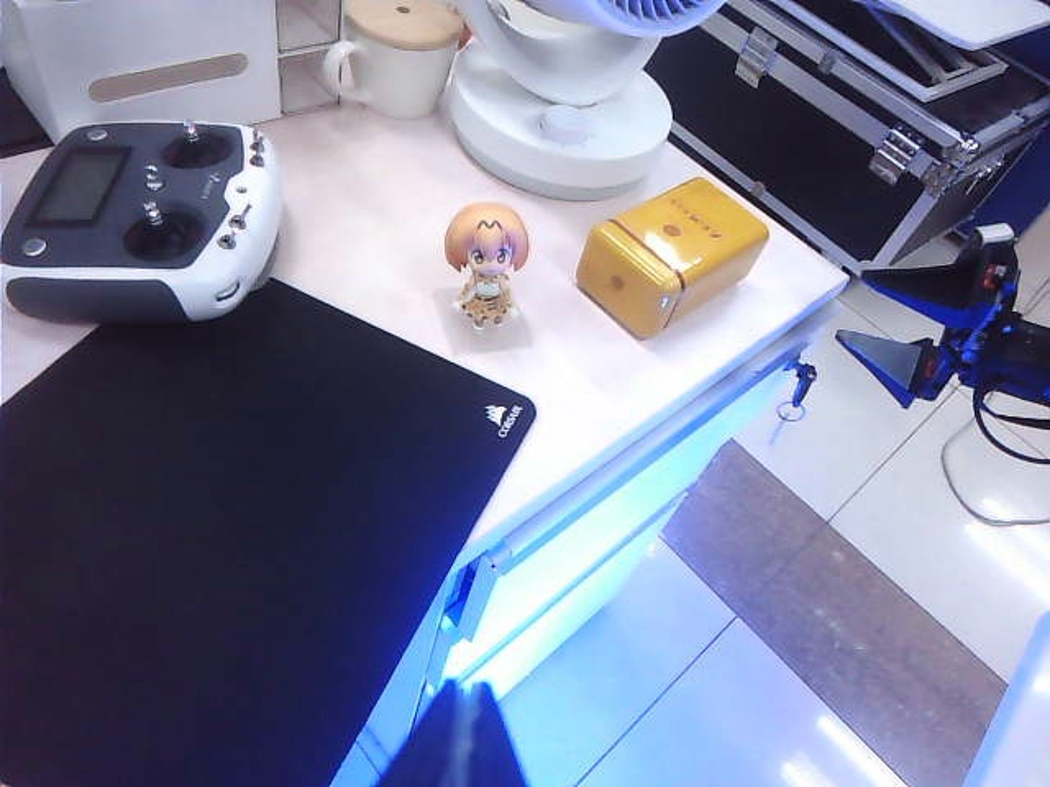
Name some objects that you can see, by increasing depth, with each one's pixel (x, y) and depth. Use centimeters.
- black mouse pad: [222, 541]; 40.3 cm
- white remote controller: [120, 222]; 46.5 cm
- anime figurine: [488, 240]; 47.4 cm
- yellow metal tin: [657, 261]; 54.2 cm
- white fan: [550, 97]; 64.1 cm
- white mug: [394, 82]; 65.4 cm
- black equipment case: [870, 135]; 162.2 cm

